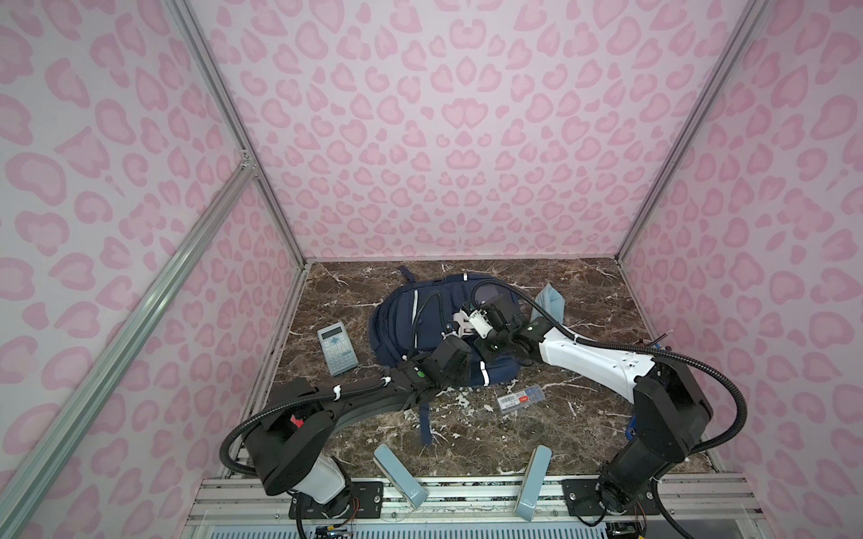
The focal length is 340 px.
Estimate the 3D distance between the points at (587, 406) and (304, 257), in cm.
106.7
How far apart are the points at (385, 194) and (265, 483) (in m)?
0.84
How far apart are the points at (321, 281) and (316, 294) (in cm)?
5.9
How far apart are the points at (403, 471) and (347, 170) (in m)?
0.83
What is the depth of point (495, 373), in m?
0.86
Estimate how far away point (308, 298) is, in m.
1.13
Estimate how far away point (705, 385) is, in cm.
89.0
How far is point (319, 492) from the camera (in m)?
0.60
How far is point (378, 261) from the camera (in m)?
1.23
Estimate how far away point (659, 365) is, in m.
0.49
